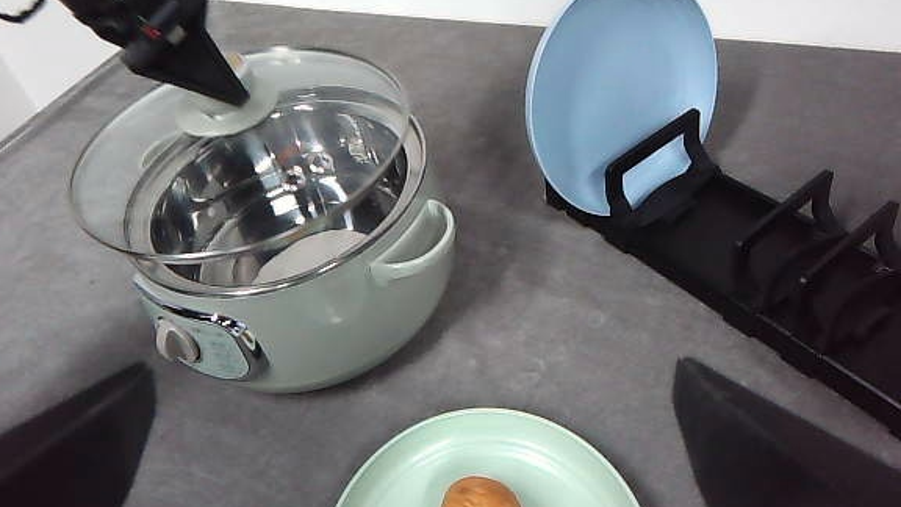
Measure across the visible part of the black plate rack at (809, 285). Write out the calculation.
Real size ~ 11.3 cm
Opposite edges: (721, 313), (809, 181)
Apparent size = sqrt((809 - 721)**2 + (313 - 181)**2) = 159 px
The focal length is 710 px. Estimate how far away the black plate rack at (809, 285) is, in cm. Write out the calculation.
Distance = focal length * real size / apparent size = 710 * 11.3 / 159 = 50.5 cm
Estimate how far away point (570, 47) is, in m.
0.564
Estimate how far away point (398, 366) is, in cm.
56.1
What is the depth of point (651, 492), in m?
0.455
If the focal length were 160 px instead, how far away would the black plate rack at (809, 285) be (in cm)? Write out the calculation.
Distance = focal length * real size / apparent size = 160 * 11.3 / 159 = 11.4 cm
